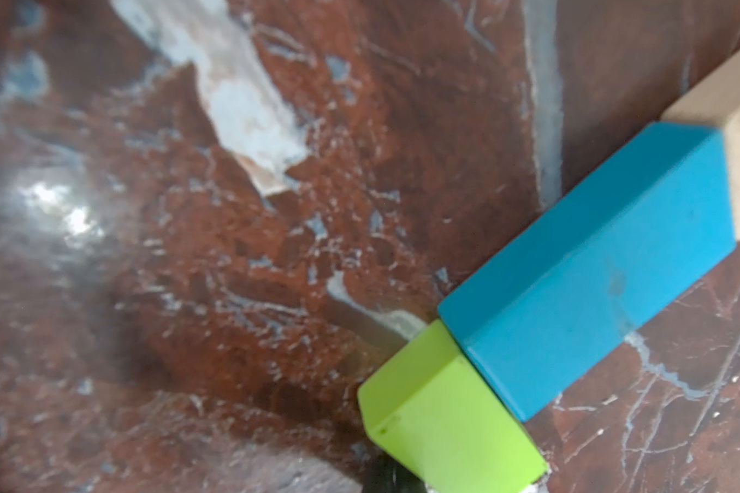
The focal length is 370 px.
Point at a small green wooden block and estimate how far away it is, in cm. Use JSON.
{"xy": [438, 420], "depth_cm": 7.6}
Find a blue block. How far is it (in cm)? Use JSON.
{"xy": [632, 238], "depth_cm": 6.9}
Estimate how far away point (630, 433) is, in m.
0.12
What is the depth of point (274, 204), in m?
0.06
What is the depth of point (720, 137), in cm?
6.7
